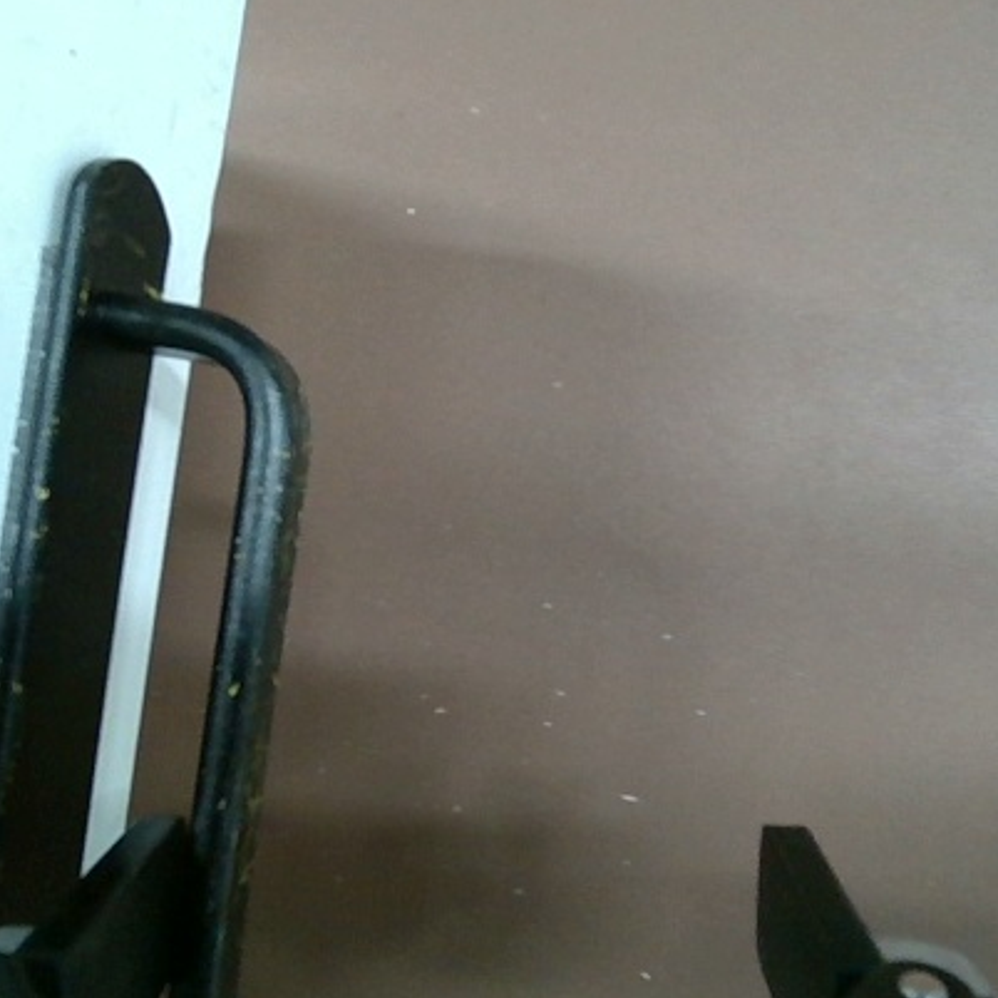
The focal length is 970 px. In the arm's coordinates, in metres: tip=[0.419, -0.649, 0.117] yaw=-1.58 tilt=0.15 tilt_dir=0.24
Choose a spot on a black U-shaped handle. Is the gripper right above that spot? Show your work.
Black U-shaped handle: pixel (244, 654)
Going straight down, the gripper lands at: (522, 749)
Error right in the image ≈ -0.029 m
Error up in the image ≈ 0.042 m
Image right, in the arm's axes = (cos(yaw), sin(yaw)) = (cos(-1.58), sin(-1.58)) = (-0.009, -1.000)
Image up, in the arm's axes = (-sin(yaw), cos(yaw)) = (1.000, -0.009)
Move = error right * image right + error up * image up = -0.029 * (-0.009, -1.000) + 0.042 * (1.000, -0.009) = (0.042, 0.029) m
Target = tip + move = (0.419, -0.649) + (0.042, 0.029) = (0.461, -0.620) m
Length of the move = sqrt(0.042^2 + 0.029^2) = 0.051 m
Lined up (within 0.02 m)? 0.051 >= 0.02, so no
